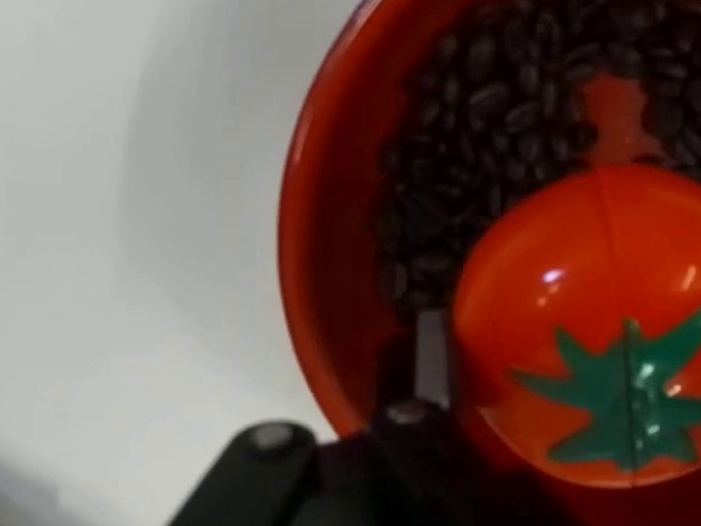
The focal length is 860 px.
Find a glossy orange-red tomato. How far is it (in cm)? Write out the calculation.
Position in the image: (618, 314)
Opposite edges: (599, 167), (642, 484)
Apparent size = √((642 - 599)² + (484 - 167)²) = 320 px
Actual size ≈ 5.7 cm
Depth = focal length · actual size / apparent size = 860 · 5.7 / 320 = 15.3 cm
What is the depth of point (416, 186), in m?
0.21
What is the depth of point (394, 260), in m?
0.21
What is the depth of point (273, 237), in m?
0.23
